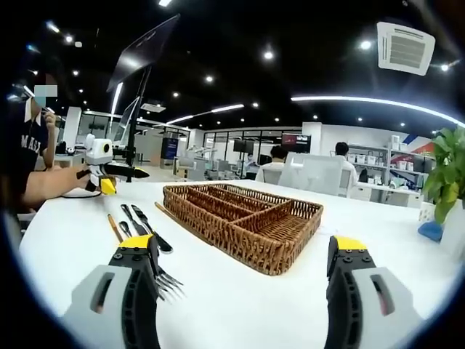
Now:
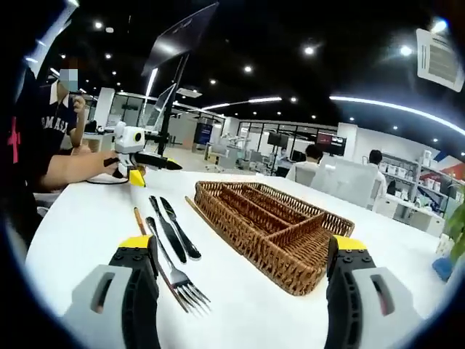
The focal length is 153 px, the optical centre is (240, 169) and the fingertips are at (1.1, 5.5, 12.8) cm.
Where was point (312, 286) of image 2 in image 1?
[285, 263]
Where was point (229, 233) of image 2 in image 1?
[197, 227]
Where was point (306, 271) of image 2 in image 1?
[274, 246]
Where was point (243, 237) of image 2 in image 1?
[210, 227]
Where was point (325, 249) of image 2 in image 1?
[296, 232]
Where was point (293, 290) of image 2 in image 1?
[268, 270]
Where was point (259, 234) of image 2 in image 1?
[223, 220]
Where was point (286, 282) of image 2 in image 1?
[259, 263]
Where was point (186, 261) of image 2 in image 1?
[159, 255]
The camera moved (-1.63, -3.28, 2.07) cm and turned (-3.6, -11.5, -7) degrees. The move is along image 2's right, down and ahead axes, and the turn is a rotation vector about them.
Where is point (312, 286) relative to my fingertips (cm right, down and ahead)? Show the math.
In image 1: (285, 263)
Lens distortion: too large to triangulate
Depth by eye ≈ 14.0 cm
Right of the camera ≈ 9.4 cm
Down from the camera ≈ 15.3 cm
Offset = (right, down, depth) − fingertips = (9.4, 15.3, 14.0) − (1.1, 5.5, 12.8) = (8.3, 9.8, 1.2) cm
Between the fingers? no
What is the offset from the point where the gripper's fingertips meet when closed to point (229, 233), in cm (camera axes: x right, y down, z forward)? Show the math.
In image 1: (197, 227)
Lens distortion: small
Corrected for the turn = (197, 227) rotated by (3.6, 11.5, 7) degrees = (224, 211)
Disparity in y = 211 − 233 = -22 px
Pixels from centre = 211 − 169 = 42 px
Depth = (focal length × move down − pixels from centre × move ahead) / disparity = (153 × (-3.28) − 42 × 2.07) / (-22) = (-501.84 − 86.94) / (-22) = -588.78 / (-22) = 26.8 cm
Right of the camera ≈ -2.1 cm
Down from the camera ≈ 11.9 cm
Offset = (right, down, depth) − fingertips = (-2.1, 11.9, 26.8) − (1.1, 5.5, 12.8) = (-3.2, 6.4, 14.0) cm
Between the fingers? no
